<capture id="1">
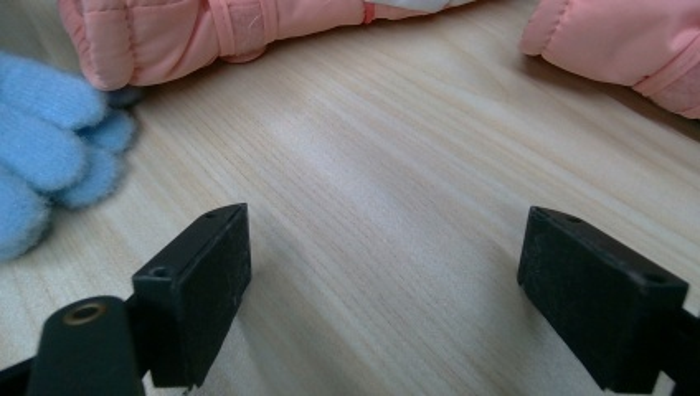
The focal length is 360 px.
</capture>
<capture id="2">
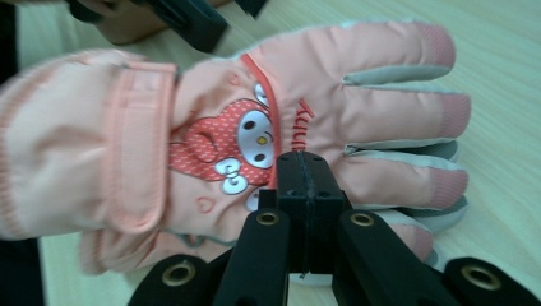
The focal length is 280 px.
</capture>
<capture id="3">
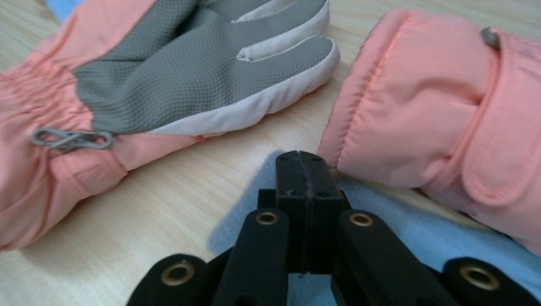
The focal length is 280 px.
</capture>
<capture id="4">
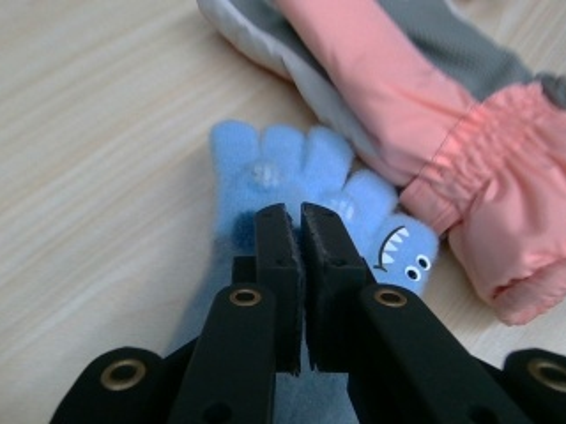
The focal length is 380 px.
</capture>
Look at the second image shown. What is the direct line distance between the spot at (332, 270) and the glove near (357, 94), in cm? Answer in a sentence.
It's about 8.3 centimetres.
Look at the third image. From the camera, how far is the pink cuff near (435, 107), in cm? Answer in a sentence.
It's 9.6 centimetres away.
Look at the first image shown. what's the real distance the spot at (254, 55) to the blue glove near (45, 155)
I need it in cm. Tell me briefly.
roughly 7.7 centimetres
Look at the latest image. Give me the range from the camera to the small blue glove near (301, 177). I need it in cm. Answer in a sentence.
The depth is 13.5 centimetres.
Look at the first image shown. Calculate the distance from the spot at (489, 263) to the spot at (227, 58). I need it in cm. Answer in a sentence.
That's roughly 11.8 centimetres.
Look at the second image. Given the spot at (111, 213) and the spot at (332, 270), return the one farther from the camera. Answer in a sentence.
The spot at (111, 213) is the more distant one.
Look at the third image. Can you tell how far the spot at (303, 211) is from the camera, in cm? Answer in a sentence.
I'd estimate 7.6 centimetres.
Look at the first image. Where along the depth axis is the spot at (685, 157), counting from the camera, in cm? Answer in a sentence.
It's 12.2 centimetres away.
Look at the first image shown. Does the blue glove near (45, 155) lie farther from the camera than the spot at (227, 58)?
no
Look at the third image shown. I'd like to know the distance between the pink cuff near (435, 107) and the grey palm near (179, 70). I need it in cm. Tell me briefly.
Estimated: 10.6 centimetres.
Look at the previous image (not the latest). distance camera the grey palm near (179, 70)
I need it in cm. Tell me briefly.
12.6 centimetres from the camera.
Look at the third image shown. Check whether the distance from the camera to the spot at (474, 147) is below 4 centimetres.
no
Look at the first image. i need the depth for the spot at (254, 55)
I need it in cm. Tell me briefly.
Depth: 14.0 centimetres.
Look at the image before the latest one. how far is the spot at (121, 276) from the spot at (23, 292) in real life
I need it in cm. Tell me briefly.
roughly 4.3 centimetres
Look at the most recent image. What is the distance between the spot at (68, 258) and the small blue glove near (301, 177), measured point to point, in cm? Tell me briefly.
Approximately 9.8 centimetres.
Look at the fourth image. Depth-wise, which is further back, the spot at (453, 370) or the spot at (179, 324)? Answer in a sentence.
The spot at (179, 324) sits farther back.
